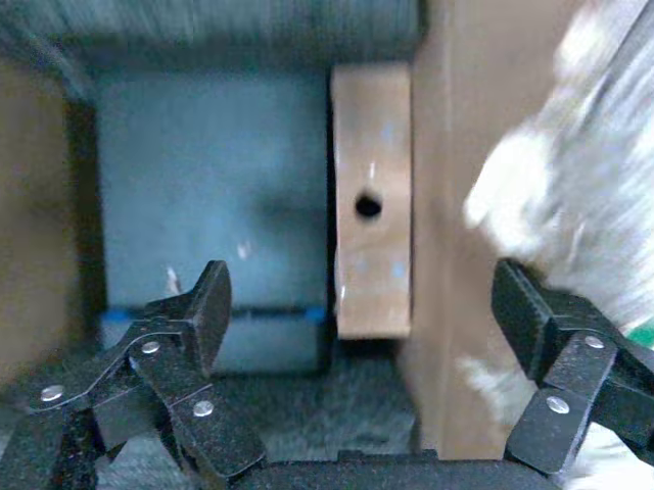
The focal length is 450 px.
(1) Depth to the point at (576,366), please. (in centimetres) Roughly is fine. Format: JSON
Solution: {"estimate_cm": 9}
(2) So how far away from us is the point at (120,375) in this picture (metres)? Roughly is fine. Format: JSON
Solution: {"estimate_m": 0.10}
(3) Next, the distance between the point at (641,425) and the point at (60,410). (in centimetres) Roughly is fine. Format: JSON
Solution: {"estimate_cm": 12}
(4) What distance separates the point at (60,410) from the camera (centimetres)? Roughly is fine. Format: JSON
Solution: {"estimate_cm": 9}
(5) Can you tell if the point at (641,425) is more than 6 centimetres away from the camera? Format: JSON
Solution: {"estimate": true}
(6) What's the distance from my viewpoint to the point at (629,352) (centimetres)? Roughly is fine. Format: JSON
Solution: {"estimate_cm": 10}
